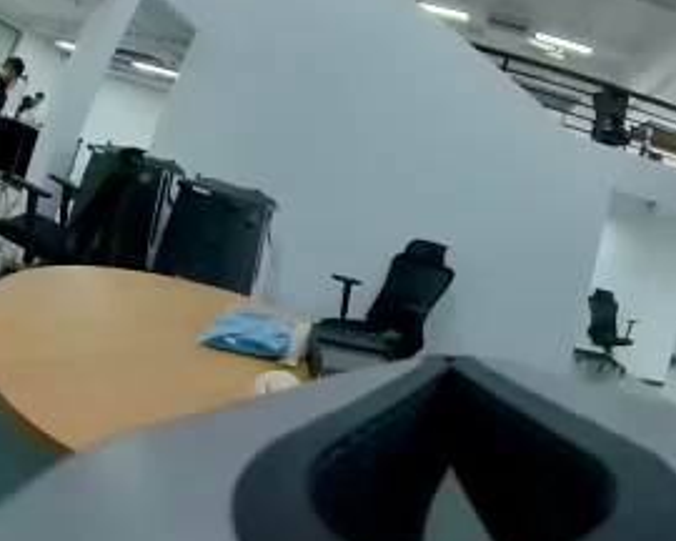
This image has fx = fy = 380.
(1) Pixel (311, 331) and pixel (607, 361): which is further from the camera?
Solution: pixel (607, 361)
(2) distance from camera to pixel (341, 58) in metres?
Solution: 2.62
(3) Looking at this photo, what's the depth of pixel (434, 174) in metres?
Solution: 2.58
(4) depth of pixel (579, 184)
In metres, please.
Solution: 2.34
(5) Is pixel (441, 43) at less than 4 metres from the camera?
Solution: Yes.
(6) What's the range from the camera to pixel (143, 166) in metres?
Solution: 2.41
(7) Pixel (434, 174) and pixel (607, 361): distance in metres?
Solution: 3.95
